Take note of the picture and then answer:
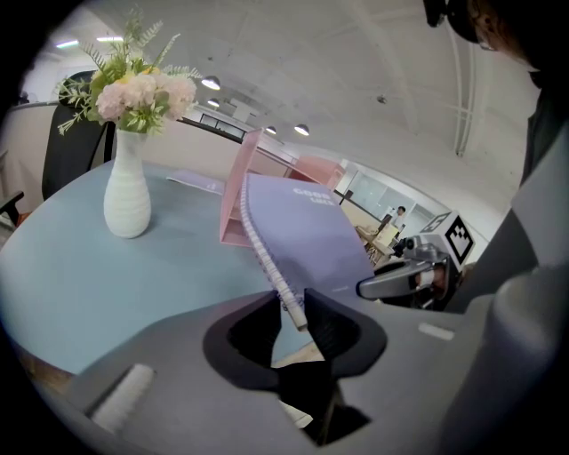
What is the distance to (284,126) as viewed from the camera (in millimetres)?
5275

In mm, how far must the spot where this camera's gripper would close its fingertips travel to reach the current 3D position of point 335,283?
75

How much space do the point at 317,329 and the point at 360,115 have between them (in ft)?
15.653

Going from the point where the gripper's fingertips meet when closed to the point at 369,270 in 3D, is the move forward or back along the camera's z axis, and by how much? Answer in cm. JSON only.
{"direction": "forward", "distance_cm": 7.1}

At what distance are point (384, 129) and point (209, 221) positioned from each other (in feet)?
14.768

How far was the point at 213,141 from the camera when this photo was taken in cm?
57.6

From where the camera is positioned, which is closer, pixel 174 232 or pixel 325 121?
pixel 174 232

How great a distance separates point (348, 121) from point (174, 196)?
198.21 inches

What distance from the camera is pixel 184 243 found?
10.23 inches

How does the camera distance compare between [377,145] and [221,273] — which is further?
[377,145]

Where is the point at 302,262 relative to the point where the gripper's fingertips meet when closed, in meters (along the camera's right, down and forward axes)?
(0.012, -0.009, 0.045)

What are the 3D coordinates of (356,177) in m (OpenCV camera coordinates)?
(2.948, -1.990, 5.000)

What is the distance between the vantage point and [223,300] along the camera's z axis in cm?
20.7

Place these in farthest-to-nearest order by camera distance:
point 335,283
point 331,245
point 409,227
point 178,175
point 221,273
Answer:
point 409,227, point 178,175, point 221,273, point 331,245, point 335,283

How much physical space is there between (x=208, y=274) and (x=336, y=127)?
210.47 inches

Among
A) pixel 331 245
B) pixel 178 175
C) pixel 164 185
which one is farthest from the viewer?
pixel 178 175

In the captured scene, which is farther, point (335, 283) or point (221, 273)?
point (221, 273)

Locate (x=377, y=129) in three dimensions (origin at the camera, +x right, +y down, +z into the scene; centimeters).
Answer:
(255.0, -267.8, 281.7)

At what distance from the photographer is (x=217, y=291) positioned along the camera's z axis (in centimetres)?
21.5

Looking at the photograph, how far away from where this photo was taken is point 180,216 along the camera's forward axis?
31.6 cm

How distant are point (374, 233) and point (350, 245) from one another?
7.762 feet

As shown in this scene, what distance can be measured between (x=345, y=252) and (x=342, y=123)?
16.961 feet

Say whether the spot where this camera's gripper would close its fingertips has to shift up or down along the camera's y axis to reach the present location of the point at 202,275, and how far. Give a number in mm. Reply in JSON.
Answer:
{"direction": "down", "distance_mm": 45}

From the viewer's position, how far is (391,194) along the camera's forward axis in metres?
4.063

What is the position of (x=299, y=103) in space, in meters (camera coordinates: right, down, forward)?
(0.457, -4.185, 3.643)

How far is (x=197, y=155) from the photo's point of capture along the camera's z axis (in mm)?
577

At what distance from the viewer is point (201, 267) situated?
0.778 feet
